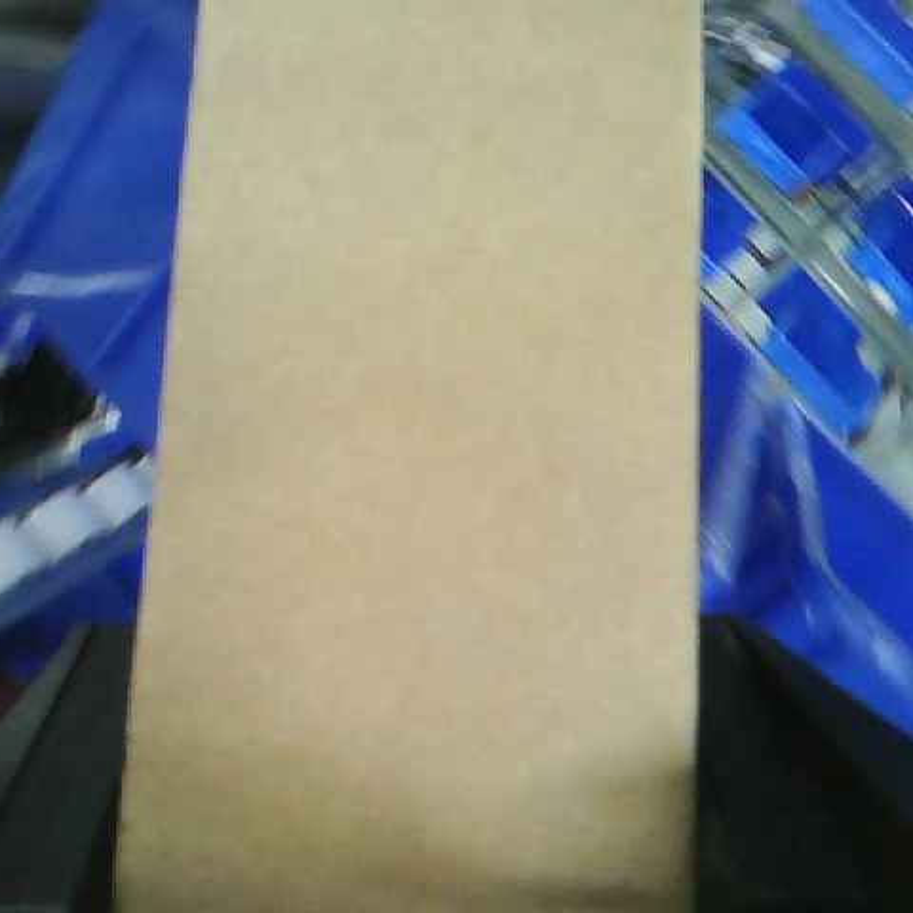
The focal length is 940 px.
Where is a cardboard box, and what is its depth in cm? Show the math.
Pixel: (415, 457)
Opposite edges: (160, 455), (697, 457)
Size in the image = sqrt((697 - 160)^2 + (457 - 455)^2) = 537 px
True size ≈ 5.4 cm
Distance = focal length * true size / size in the image = 940 * 5.4 / 537 = 9.5 cm
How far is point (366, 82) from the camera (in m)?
0.100
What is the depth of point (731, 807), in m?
0.081
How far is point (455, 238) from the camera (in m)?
0.094
